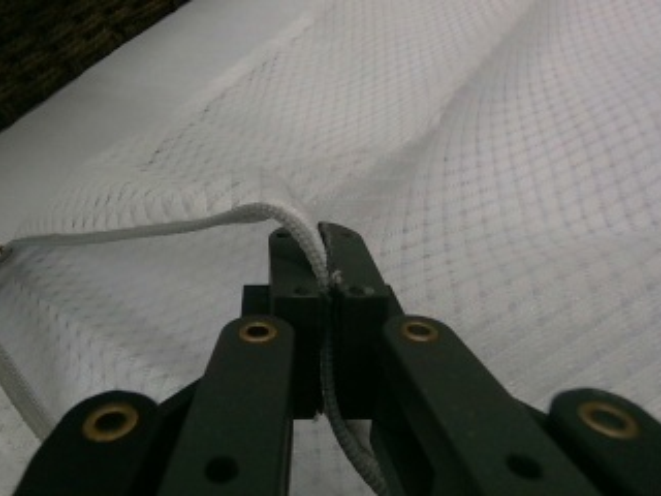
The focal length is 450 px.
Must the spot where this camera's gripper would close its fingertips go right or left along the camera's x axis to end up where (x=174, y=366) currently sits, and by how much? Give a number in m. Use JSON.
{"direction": "left", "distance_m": 0.043}

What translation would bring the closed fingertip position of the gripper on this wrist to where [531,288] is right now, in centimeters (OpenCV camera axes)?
(6.5, 0.6, 3.5)

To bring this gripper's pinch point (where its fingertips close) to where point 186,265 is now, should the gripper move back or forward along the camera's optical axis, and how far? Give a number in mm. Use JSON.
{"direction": "forward", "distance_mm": 47}

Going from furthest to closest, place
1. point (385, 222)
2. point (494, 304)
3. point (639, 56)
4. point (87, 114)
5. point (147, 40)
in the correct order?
1. point (147, 40)
2. point (87, 114)
3. point (639, 56)
4. point (385, 222)
5. point (494, 304)

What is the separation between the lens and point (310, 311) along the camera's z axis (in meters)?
0.082

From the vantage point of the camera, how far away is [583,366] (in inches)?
4.99

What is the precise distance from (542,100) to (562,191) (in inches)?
2.26

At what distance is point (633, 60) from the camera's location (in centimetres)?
22.1

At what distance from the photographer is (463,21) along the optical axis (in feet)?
0.869

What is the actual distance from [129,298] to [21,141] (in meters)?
0.154

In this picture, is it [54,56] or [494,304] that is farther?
[54,56]

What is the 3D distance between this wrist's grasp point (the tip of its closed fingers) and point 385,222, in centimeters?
6.6

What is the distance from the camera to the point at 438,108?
21.5 cm

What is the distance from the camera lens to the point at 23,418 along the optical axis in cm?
12.5

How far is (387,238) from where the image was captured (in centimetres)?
16.7

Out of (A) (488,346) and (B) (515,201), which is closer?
(A) (488,346)

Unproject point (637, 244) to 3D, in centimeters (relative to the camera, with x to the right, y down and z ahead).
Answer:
(9.9, -0.1, 15.6)

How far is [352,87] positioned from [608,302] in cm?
15.3

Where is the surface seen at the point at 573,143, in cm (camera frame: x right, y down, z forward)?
(9.7, -4.2, 19.0)

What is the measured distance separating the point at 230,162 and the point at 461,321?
12.7 cm

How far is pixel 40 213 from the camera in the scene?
19.2 cm

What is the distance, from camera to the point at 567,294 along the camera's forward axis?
14.5 cm

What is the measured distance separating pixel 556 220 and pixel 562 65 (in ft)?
0.334

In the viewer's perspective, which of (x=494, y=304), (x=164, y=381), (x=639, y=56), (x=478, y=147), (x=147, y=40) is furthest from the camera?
(x=147, y=40)

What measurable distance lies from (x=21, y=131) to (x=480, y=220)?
25.5 cm

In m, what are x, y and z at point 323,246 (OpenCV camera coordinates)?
(-0.002, 0.000, 0.097)

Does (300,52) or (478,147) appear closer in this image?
(478,147)
